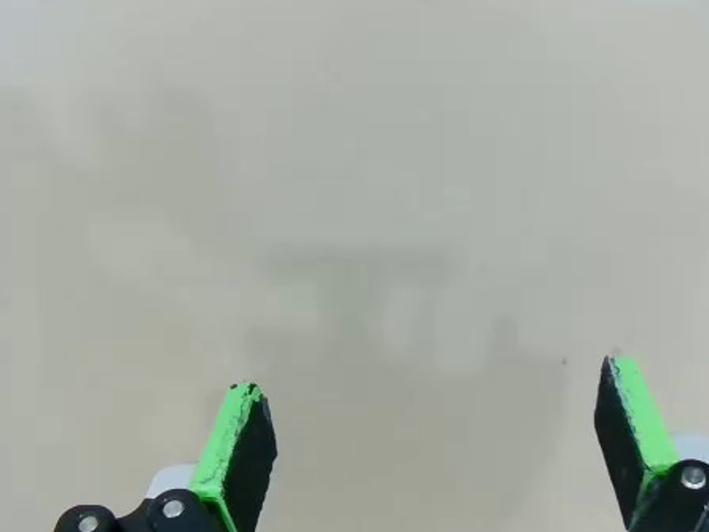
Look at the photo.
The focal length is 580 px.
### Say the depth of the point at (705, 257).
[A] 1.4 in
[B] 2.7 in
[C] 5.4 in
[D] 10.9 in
D

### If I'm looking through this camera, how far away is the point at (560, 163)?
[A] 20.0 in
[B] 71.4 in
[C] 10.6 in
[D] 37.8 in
C

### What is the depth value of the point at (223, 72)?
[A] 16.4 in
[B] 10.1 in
B

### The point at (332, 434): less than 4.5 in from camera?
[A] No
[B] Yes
A

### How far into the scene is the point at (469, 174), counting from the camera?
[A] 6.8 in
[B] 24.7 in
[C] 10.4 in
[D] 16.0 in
C

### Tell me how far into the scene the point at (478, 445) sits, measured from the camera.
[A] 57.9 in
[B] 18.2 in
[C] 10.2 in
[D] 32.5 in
C

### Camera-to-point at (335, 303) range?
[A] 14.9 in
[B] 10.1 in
B

